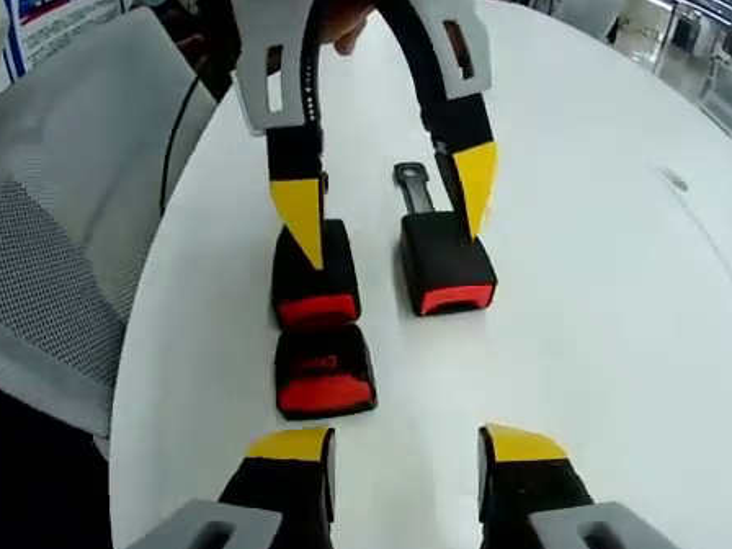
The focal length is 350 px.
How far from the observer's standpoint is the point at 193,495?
14.0 cm

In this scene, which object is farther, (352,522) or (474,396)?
(474,396)

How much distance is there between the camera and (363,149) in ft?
1.071

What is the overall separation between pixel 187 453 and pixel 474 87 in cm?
22.9

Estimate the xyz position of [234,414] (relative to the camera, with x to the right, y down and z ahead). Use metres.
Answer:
(-0.074, 0.077, 0.171)

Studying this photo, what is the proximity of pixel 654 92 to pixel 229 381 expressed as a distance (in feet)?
2.923

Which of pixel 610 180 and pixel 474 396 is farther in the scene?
pixel 610 180

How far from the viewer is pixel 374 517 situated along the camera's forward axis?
13.9cm

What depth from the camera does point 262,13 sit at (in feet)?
0.321

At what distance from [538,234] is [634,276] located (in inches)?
3.82

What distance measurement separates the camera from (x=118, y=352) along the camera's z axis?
197 millimetres

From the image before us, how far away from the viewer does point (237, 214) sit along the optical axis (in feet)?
0.887

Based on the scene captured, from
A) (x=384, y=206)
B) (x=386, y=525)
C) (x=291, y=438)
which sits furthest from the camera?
(x=384, y=206)

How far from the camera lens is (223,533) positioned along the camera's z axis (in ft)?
0.178

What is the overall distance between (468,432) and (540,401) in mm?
48

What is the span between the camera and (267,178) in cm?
29.9

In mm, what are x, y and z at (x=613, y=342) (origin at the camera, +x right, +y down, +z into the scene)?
(172, 47, 193)

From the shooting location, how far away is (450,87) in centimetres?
12.2

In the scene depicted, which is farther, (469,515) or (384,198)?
(384,198)

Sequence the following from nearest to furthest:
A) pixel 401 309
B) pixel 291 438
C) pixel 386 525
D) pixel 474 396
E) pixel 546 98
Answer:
pixel 291 438, pixel 386 525, pixel 474 396, pixel 401 309, pixel 546 98

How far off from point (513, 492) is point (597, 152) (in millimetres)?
397

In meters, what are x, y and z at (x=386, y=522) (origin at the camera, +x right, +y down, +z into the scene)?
(0.008, 0.120, 0.137)

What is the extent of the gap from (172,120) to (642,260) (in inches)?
20.41
